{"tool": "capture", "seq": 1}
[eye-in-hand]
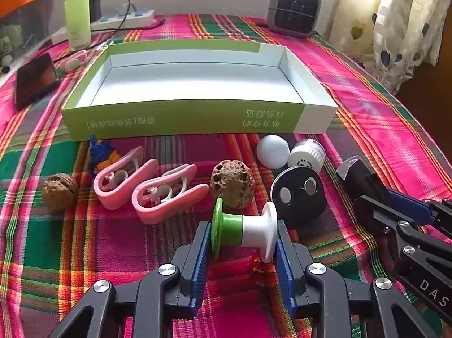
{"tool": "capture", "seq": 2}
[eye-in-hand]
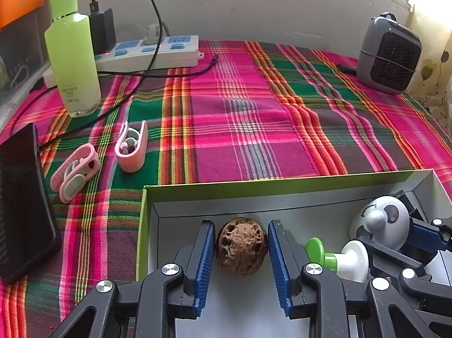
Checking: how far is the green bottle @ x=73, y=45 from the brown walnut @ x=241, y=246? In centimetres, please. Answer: 22cm
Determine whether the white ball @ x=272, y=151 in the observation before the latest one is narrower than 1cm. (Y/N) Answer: N
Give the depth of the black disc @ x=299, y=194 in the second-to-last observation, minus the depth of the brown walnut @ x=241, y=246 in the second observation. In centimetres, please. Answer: 3cm
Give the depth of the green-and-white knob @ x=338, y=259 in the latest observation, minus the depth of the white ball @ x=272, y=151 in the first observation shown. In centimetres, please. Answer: -5cm
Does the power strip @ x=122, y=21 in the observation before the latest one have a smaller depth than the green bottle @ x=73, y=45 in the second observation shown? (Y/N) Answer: N
